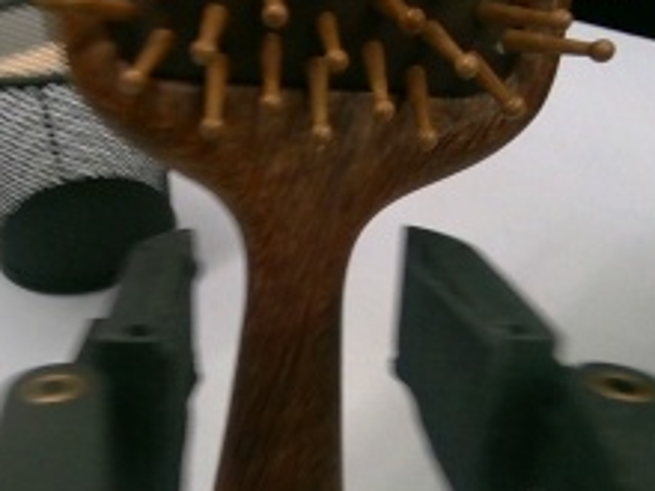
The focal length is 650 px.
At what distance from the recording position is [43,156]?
8.49 inches

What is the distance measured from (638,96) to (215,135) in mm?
399

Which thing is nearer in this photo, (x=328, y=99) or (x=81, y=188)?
(x=328, y=99)

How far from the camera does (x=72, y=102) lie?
8.16 inches

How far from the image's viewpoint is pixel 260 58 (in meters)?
0.08

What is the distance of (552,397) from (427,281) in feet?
0.07

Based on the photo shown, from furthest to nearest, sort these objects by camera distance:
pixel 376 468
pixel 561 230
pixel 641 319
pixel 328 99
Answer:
pixel 561 230
pixel 641 319
pixel 376 468
pixel 328 99

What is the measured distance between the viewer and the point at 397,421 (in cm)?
21.7

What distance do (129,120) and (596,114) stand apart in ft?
1.20

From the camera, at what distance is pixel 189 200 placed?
31.1 cm

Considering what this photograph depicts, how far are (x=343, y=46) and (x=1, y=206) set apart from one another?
0.20 meters

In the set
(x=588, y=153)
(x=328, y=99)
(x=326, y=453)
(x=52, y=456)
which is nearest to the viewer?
(x=52, y=456)

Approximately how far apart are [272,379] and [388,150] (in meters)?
0.05

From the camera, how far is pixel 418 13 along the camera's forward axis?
8.1 centimetres

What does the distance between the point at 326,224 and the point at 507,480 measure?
0.125 feet

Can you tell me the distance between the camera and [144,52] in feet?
0.26

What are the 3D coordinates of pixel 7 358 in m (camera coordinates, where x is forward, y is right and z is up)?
(0.225, -0.118, -0.042)

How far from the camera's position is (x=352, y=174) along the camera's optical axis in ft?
0.29

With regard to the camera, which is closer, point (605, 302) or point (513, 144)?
point (605, 302)

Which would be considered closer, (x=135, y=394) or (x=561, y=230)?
(x=135, y=394)

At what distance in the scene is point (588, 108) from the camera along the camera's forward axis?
0.40m

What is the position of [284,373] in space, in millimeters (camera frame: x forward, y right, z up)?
(112, -8, -22)

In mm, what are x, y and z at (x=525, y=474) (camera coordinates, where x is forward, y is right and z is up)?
(79, 22, -27)
